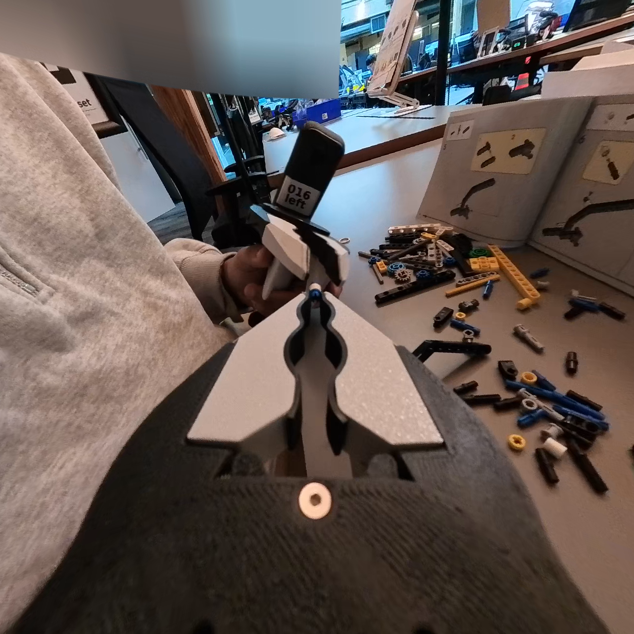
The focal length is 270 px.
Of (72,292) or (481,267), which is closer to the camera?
(72,292)

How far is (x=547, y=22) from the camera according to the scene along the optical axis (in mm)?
1846

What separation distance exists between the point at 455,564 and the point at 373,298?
10.12 inches

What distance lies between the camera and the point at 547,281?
247mm

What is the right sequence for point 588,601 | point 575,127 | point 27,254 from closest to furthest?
point 588,601, point 27,254, point 575,127

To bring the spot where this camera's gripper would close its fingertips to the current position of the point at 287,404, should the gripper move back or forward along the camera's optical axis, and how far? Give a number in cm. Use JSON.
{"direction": "back", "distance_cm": 8.0}

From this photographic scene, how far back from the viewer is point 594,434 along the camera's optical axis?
143mm

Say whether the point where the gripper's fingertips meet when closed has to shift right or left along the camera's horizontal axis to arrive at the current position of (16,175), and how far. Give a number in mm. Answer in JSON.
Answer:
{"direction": "left", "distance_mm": 181}

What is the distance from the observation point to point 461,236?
0.328 metres

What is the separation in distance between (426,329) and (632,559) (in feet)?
0.525

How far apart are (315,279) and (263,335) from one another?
12.6 centimetres

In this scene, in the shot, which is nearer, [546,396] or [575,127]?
[546,396]

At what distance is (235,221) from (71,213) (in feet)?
3.149

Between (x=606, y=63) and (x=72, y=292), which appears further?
(x=606, y=63)

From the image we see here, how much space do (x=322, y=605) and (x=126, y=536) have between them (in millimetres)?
36

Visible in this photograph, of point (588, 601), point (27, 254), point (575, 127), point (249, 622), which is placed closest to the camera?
point (249, 622)

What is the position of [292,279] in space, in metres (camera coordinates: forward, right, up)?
(0.249, -0.023, 0.035)

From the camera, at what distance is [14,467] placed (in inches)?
4.78

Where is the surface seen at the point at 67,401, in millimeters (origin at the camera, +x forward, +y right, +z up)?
(147, -138, -47)

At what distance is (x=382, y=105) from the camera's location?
3627mm

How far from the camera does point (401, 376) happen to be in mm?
82

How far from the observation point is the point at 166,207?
4.073 metres

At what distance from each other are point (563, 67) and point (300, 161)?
267.7cm

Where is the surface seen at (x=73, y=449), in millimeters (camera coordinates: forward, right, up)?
(142, -130, -71)

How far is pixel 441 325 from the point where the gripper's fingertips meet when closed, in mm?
141

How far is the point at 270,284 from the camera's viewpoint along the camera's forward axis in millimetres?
203

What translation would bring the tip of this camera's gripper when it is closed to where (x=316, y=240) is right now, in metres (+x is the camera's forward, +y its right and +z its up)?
(0.076, -0.001, 0.051)
